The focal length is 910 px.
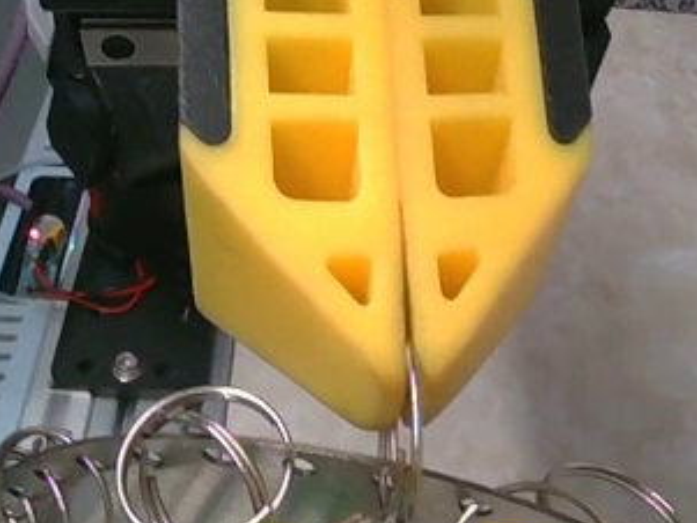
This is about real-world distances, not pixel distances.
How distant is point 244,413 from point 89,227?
126 millimetres

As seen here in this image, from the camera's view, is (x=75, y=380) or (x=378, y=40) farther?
(x=75, y=380)

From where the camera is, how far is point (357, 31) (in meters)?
0.110

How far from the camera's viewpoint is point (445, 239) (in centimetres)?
10.4

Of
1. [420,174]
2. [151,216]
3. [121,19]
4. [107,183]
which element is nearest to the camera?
[420,174]

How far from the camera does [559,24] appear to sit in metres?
0.114

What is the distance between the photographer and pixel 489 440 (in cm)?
42.1

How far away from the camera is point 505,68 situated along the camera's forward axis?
11.2cm

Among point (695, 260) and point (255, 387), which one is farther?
point (695, 260)

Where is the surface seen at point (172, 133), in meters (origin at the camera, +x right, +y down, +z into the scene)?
(-0.070, -0.052, 0.368)

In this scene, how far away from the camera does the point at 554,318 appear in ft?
1.540

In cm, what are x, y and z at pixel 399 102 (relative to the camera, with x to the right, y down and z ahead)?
(0.6, -1.9, 10.8)

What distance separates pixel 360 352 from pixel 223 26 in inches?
1.66

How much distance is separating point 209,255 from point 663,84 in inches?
21.92

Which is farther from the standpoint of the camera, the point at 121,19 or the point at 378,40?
the point at 121,19

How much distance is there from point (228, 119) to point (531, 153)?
3.6 cm

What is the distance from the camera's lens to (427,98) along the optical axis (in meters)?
0.109

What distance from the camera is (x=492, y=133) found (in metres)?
0.111

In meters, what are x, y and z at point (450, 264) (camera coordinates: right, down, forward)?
(0.012, 0.000, 0.105)

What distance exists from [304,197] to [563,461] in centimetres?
33.5

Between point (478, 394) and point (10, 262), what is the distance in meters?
0.244

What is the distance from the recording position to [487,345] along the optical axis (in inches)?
4.30

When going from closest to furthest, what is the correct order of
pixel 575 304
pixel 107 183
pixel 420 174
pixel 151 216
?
pixel 420 174 → pixel 107 183 → pixel 151 216 → pixel 575 304
